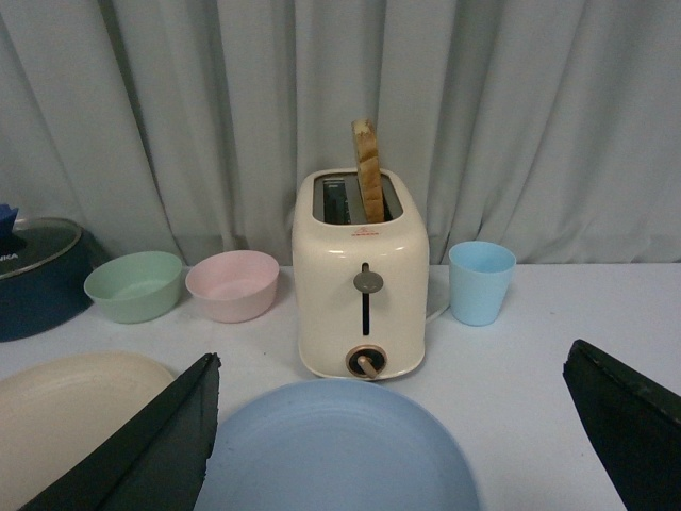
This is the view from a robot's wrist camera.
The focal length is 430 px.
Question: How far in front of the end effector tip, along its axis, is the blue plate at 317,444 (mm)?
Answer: 161 mm.

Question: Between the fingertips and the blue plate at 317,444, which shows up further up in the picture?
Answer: The fingertips.

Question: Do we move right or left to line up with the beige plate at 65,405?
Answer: Left.

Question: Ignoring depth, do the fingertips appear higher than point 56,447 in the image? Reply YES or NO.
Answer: YES.

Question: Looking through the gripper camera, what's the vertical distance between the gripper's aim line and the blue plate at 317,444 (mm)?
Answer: 252 mm down.

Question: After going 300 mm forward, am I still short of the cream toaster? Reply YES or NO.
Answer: NO.

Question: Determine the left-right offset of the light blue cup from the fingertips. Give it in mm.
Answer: 155 mm right.

